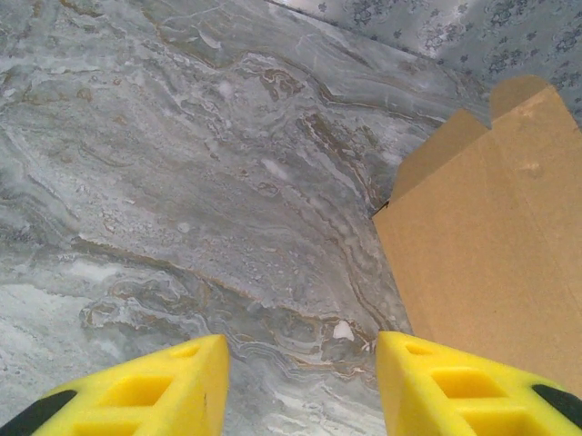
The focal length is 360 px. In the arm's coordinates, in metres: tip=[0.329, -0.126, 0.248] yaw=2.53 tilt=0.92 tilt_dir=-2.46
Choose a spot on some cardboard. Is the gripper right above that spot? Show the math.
Cardboard: at (479, 222)
Going straight down, the gripper lands at: (208, 371)
Gap right in the picture ≈ 0.173 m
Gap up in the picture ≈ 0.100 m
Picture right, in the arm's axes = (cos(yaw), sin(yaw)) = (cos(2.53), sin(2.53)) = (-0.819, 0.574)
Picture up, in the arm's axes = (-sin(yaw), cos(yaw)) = (-0.574, -0.819)
Move = gap right * picture right + gap up * picture up = 0.173 * (-0.819, 0.574) + 0.100 * (-0.574, -0.819) = (-0.199, 0.017) m
Goal = tip + move = (0.329, -0.126) + (-0.199, 0.017) = (0.130, -0.109) m
Length of the move = sqrt((-0.199)^2 + 0.017^2) = 0.200 m
Lined up (within 0.02 m)? 0.200 >= 0.02, so no
